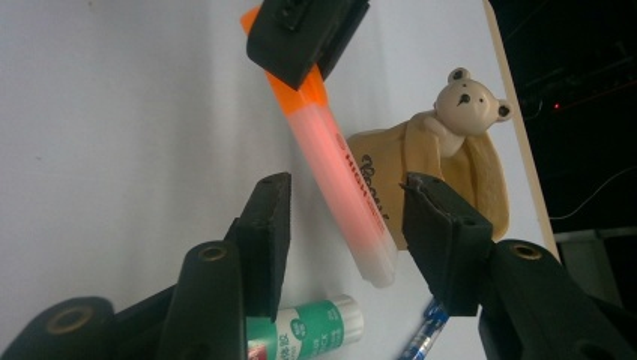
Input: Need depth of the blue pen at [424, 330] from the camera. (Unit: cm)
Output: 21.9 cm.
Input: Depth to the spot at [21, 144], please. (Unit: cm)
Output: 12.5 cm.
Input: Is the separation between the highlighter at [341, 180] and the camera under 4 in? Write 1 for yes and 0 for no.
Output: 0
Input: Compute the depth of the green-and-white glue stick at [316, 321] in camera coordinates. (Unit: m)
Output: 0.152 m.
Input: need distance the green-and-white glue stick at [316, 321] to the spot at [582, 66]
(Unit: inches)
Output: 72.2 in.
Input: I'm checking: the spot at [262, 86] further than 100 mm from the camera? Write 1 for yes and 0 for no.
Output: 1
